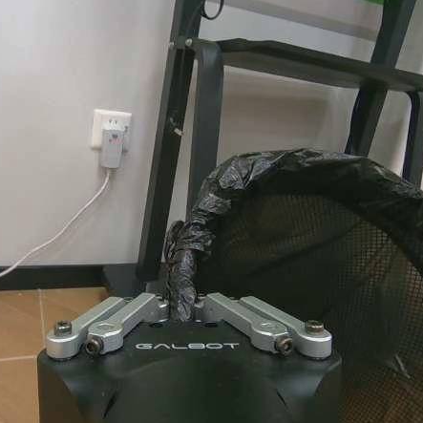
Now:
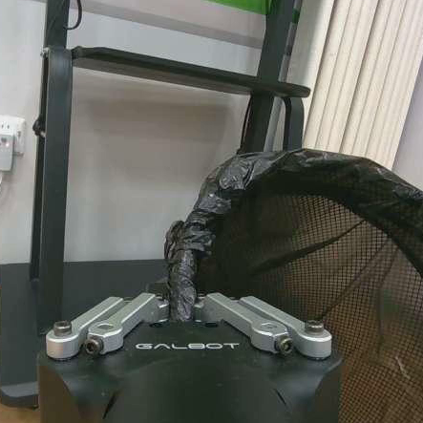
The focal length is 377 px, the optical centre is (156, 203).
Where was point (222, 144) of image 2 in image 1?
[319, 139]
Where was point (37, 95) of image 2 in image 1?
[146, 88]
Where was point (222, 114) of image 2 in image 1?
[321, 108]
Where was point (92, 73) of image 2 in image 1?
hidden
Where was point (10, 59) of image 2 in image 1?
[123, 50]
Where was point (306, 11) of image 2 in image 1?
out of view
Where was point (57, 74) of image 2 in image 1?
[209, 69]
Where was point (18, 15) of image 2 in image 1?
[133, 3]
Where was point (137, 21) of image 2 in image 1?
[250, 9]
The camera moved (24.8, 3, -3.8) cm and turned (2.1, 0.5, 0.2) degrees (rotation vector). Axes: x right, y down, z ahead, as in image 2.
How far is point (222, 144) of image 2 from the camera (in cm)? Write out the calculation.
Same point in image 1: (319, 139)
Lens distortion: small
Without the rotation = (319, 139) rotated by (-2.1, -0.5, -0.2) degrees = (314, 153)
Disparity in x = 314 - 222 = 92 px
Pixels from centre = 314 - 156 = 158 px
Depth = (focal length * move right - pixels from centre * move ahead) / disparity = (377 * 24.8 - 158 * (-3.8)) / 92 = (9349.6 - (-600.4)) / 92 = 9950 / 92 = 108.2 cm
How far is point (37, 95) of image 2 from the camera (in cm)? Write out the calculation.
Same point in image 1: (146, 88)
Lens distortion: small
Without the rotation = (146, 88) rotated by (-2.1, -0.5, -0.2) degrees = (142, 103)
Disparity in x = 142 - 37 = 105 px
Pixels from centre = 142 - 156 = -14 px
Depth = (focal length * move right - pixels from centre * move ahead) / disparity = (377 * 24.8 - (-14) * (-3.8)) / 105 = (9349.6 - 53.2) / 105 = 9296.4 / 105 = 88.5 cm
